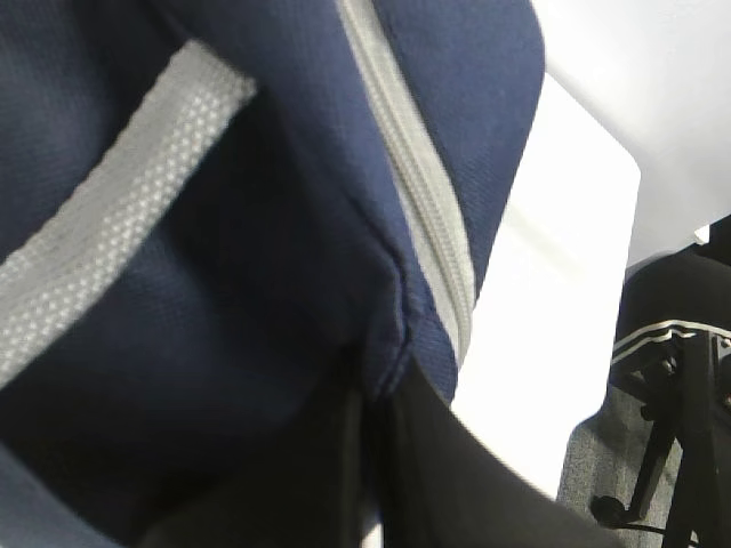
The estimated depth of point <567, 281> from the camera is 444mm.
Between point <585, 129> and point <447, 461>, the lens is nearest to point <447, 461>.
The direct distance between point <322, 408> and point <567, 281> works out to 392mm.
